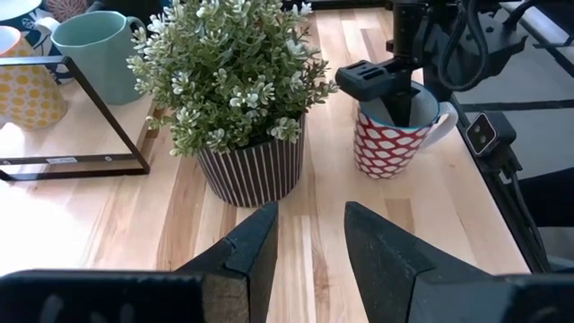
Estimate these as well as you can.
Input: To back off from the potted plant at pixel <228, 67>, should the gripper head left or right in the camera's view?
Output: Right.
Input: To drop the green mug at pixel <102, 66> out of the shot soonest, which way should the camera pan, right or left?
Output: Right.
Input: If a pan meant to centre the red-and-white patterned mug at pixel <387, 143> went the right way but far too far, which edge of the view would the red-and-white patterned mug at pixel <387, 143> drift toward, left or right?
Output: Left.
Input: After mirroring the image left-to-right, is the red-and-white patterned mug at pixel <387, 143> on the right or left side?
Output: Left.
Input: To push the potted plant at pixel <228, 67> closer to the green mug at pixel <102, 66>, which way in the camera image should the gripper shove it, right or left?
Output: Left.
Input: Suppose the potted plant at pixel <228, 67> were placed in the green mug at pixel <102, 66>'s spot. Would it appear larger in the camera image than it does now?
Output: No.
